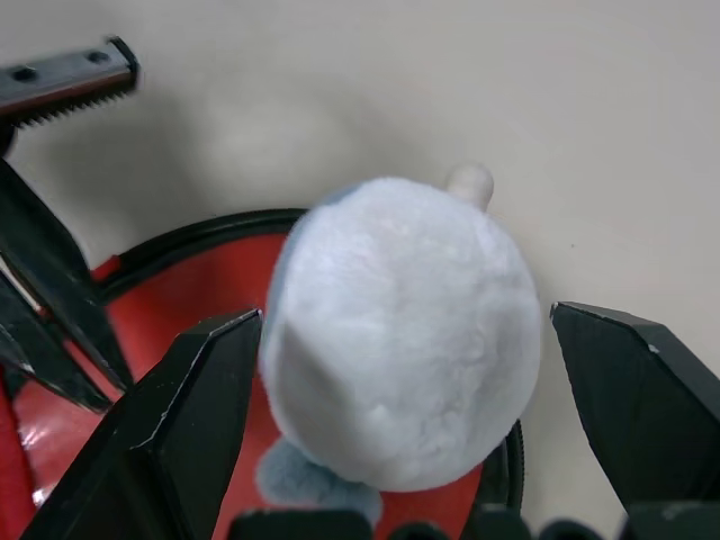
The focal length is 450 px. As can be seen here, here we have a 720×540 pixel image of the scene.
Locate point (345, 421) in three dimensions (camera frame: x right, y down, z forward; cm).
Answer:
(-0.2, 3.7, 10.7)

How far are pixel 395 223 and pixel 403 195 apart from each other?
1.1 cm

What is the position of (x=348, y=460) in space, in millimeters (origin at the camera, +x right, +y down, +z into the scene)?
(-2, 47, 109)

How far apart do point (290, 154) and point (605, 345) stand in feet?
0.556

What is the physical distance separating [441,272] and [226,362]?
0.190 feet

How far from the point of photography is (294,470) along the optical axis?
0.115 meters

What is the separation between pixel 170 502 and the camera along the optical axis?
0.060 m

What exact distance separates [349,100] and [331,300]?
0.154 metres

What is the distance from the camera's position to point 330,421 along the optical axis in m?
0.108

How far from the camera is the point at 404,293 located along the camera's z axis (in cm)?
11.2

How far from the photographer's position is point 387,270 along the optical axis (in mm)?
114

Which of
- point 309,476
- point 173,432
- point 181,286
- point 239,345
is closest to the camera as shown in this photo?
point 173,432

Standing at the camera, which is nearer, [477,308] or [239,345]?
[239,345]

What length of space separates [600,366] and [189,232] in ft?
0.543

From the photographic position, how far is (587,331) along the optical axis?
90 mm

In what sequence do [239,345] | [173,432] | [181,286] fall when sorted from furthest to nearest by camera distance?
[181,286] → [239,345] → [173,432]

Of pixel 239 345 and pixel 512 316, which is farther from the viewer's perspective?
pixel 512 316

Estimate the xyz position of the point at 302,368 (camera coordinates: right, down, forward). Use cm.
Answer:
(-1.3, 2.4, 11.0)

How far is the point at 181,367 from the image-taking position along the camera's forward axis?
2.77 inches

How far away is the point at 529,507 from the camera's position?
14.4cm

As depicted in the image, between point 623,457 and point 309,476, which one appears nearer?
point 623,457

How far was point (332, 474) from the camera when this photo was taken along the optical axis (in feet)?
0.374

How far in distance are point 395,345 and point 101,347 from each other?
7.0 cm
